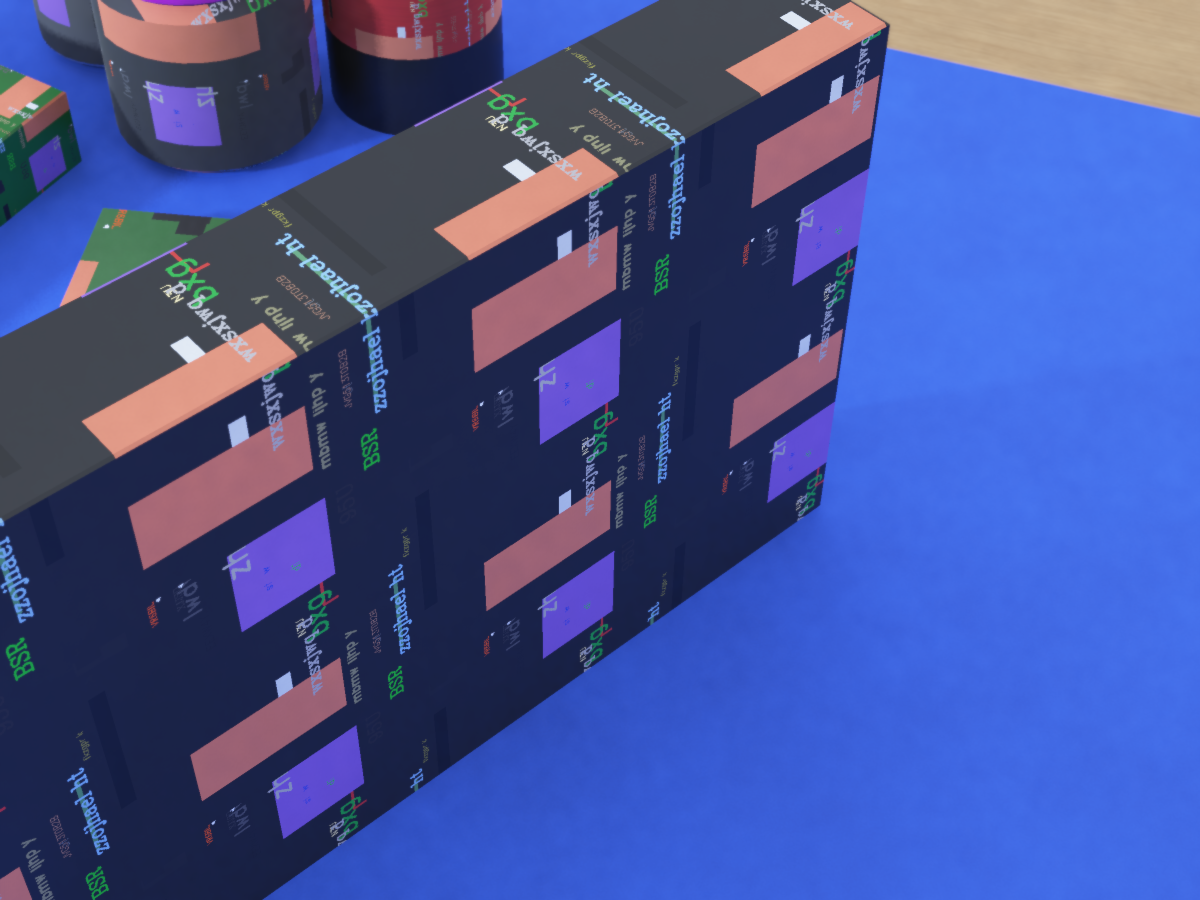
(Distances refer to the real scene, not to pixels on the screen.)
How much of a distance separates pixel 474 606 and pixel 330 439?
109 mm

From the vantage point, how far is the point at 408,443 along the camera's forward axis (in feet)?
1.659

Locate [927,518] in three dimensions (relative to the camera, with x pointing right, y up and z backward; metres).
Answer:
(0.116, -0.024, -0.696)

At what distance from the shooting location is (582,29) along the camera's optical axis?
0.892 metres

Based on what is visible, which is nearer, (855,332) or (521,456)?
(521,456)

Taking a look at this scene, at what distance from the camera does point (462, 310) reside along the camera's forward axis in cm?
48.9

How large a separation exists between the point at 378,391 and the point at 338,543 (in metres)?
0.048

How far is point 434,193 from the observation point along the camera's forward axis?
495mm

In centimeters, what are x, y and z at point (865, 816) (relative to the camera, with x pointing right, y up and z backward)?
(8.3, -11.5, -61.3)

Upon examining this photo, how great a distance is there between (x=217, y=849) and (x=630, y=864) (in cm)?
12.7

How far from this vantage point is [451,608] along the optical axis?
56.7 centimetres

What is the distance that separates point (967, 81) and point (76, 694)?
540 millimetres

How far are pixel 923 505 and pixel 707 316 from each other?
0.542 ft

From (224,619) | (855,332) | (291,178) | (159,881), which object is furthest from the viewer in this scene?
(291,178)

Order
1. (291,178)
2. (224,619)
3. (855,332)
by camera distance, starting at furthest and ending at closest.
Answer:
(291,178) → (855,332) → (224,619)

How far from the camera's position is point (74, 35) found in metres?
0.852

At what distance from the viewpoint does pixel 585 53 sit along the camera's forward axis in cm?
53.5

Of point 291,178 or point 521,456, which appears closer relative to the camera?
point 521,456

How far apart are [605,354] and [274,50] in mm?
304

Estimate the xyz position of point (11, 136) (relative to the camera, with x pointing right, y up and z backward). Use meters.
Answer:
(-0.234, 0.125, -0.778)

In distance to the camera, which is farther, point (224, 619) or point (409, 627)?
point (409, 627)

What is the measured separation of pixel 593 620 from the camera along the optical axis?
0.631m

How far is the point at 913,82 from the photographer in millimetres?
868
